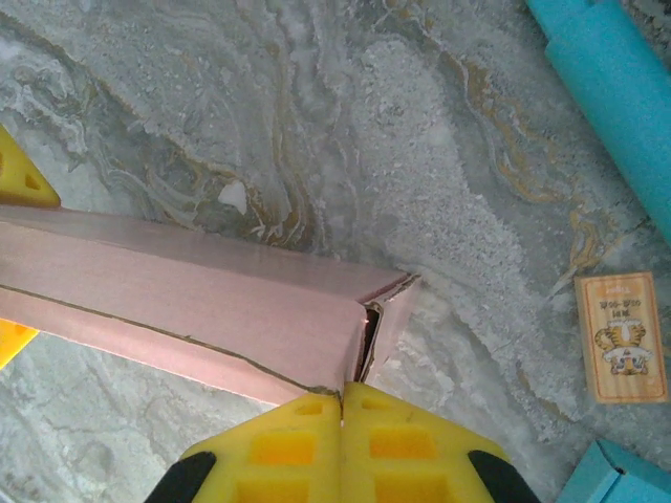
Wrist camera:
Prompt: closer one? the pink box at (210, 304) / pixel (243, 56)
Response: The pink box at (210, 304).

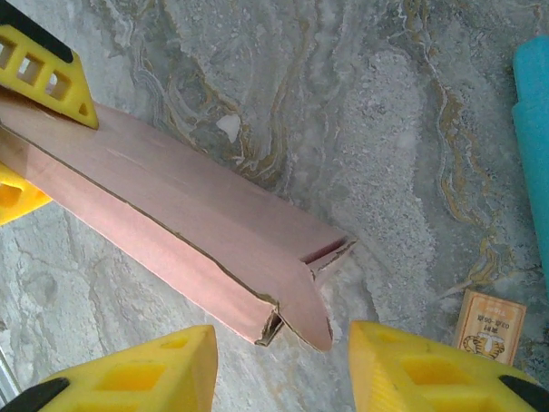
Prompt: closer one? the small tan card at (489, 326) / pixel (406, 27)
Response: The small tan card at (489, 326).

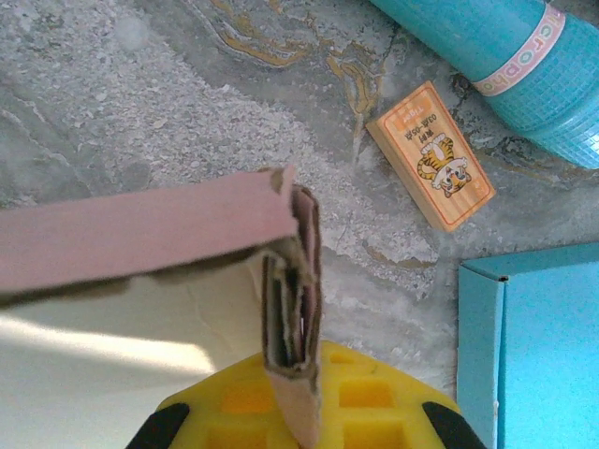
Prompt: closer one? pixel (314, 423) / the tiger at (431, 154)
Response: Pixel (314, 423).

